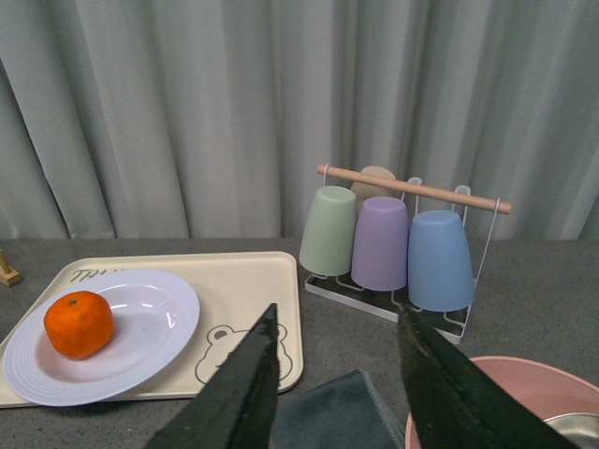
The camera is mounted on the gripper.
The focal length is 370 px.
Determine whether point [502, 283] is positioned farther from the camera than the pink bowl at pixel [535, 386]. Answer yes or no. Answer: yes
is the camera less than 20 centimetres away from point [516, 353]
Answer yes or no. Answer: no
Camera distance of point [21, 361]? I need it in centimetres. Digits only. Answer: 42.2
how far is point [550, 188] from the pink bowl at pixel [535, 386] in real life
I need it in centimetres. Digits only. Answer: 48.0
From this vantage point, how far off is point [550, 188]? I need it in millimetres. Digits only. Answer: 674
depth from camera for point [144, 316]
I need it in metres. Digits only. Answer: 0.509
